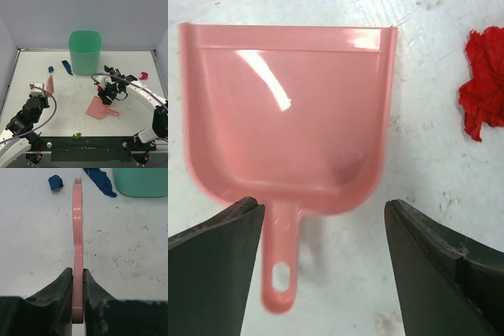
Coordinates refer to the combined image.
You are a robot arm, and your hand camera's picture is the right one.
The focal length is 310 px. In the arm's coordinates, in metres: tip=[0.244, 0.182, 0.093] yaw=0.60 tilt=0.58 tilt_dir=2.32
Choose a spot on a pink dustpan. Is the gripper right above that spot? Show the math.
Pink dustpan: pixel (292, 119)
Where the gripper would land: (335, 157)
Error right in the picture ≈ -0.031 m
Error up in the picture ≈ 0.029 m
Picture right, in the arm's axes = (cos(yaw), sin(yaw)) = (cos(0.60), sin(0.60)) = (0.825, 0.565)
Picture up, in the arm's axes = (-sin(yaw), cos(yaw)) = (-0.565, 0.825)
Move = error right × picture right + error up × picture up = -0.031 × (0.825, 0.565) + 0.029 × (-0.565, 0.825) = (-0.042, 0.006) m
New position = tip + move = (0.244, 0.182) + (-0.042, 0.006) = (0.202, 0.188) m
Length of the move = √((-0.042)² + 0.006²) = 0.042 m
Lined up (within 0.02 m)? 0.042 ≥ 0.02, so no
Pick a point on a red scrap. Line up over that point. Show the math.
Red scrap: pixel (502, 77)
Where the gripper would land: (335, 157)
Error right in the picture ≈ 0.109 m
Error up in the picture ≈ 0.060 m
Picture right, in the arm's axes = (cos(yaw), sin(yaw)) = (cos(0.60), sin(0.60)) = (0.825, 0.565)
Picture up, in the arm's axes = (-sin(yaw), cos(yaw)) = (-0.565, 0.825)
Move = error right × picture right + error up × picture up = 0.109 × (0.825, 0.565) + 0.060 × (-0.565, 0.825) = (0.056, 0.111) m
New position = tip + move = (0.244, 0.182) + (0.056, 0.111) = (0.300, 0.293) m
Length of the move = √(0.056² + 0.111²) = 0.124 m
Lined up already (within 0.02 m)? 0.124 ≥ 0.02, so no
